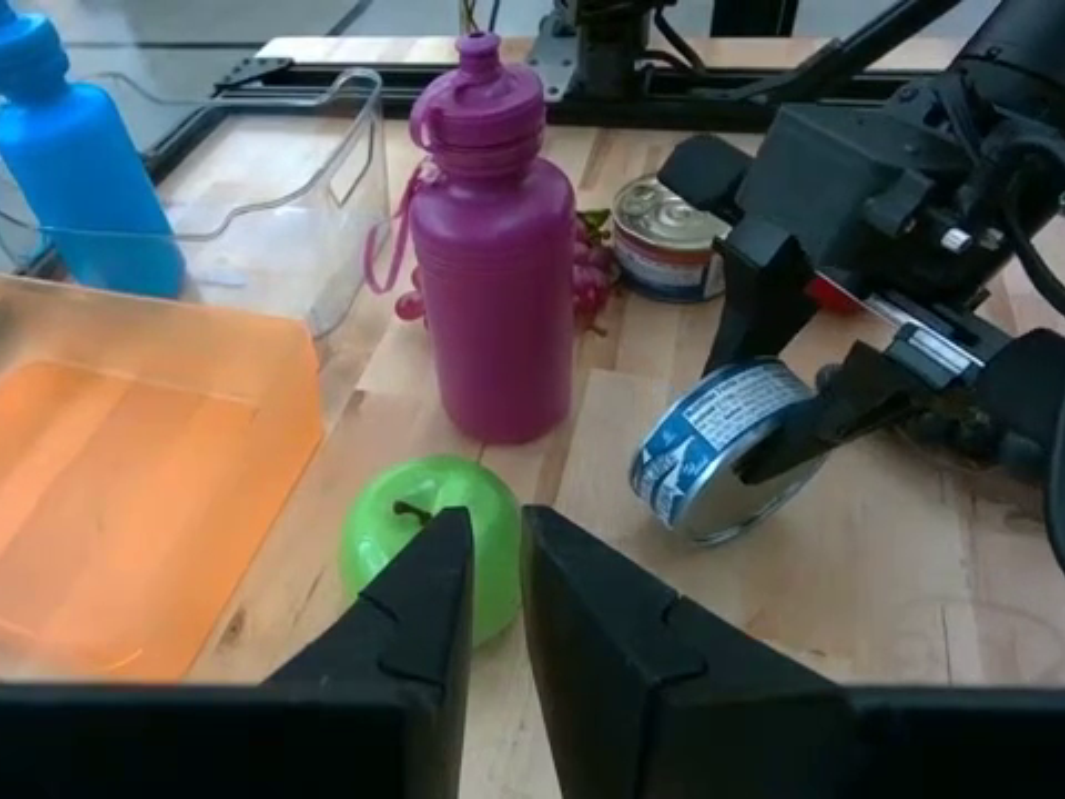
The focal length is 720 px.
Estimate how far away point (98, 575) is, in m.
0.361
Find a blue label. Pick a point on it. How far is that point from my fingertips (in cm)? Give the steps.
Where the fingertips would meet: pixel (498, 531), depth: about 11.0 cm
Blue label: pixel (722, 440), depth: about 27.6 cm
Ahead = object depth - fingertip depth = 27.6 - 11.0 = 16.6 cm
Right of the fingertips: about 10.1 cm
Down from the fingertips: about -0.6 cm
Straight-line distance = sqrt(ahead^2 + right^2 + down^2) = sqrt(16.6^2 + 10.1^2 + (-0.6)^2) = 19.4 cm
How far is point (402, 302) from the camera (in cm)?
44.0
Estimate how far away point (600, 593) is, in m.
0.076
